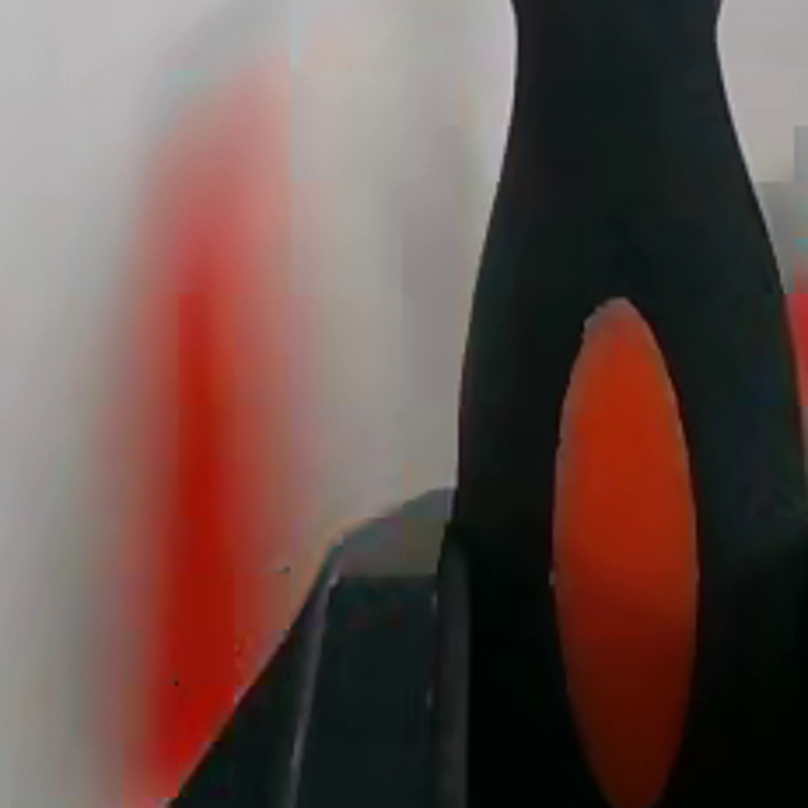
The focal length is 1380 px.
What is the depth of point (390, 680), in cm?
6.8
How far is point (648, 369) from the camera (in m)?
0.079
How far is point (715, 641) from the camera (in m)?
0.077
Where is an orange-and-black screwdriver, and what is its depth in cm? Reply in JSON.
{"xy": [627, 498], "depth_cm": 7.8}
